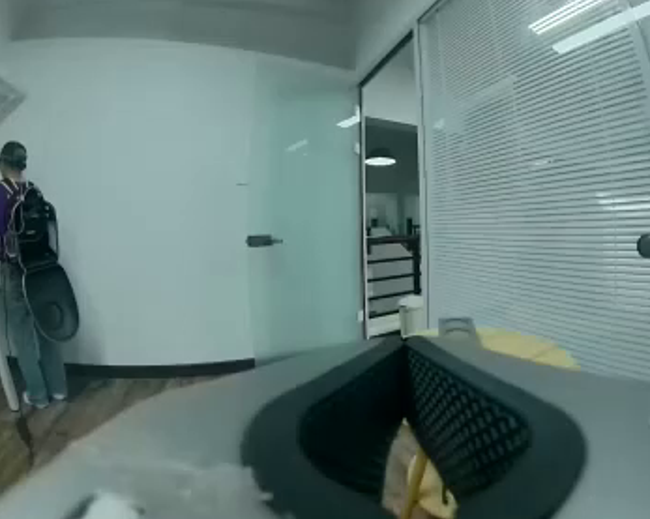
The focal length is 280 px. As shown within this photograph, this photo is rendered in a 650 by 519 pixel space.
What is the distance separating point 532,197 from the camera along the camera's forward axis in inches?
31.79

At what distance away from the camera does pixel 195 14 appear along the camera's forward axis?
171.3 cm

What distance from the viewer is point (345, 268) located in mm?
2283

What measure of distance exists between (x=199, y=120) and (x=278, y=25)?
109.3 cm

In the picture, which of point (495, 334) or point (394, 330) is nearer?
point (495, 334)

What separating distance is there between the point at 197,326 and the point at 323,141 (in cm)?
164.9

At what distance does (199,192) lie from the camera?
6.291 feet

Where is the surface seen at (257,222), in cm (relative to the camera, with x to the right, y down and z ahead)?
(-48.4, -25.5, 204.0)

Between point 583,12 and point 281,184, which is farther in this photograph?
point 281,184

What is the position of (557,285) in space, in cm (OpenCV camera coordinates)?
(76.1, 13.0, 76.5)

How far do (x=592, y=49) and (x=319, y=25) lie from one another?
2.324m

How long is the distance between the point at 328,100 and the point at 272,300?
161.9cm

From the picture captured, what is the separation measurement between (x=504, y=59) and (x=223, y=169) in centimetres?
185.2

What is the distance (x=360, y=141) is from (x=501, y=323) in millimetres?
1769

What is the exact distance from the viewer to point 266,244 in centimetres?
199.5

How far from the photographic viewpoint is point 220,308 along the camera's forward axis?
6.787 feet

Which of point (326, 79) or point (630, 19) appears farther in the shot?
point (326, 79)

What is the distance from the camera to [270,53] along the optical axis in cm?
193.0

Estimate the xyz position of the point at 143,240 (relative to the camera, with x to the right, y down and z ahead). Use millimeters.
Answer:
(-1239, -77, 1862)

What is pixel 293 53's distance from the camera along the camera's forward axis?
197.7 cm

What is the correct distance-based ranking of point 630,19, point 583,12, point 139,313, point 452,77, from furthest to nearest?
point 139,313 → point 452,77 → point 583,12 → point 630,19

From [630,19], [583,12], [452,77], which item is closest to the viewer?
[630,19]

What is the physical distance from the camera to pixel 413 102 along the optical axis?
2.466m
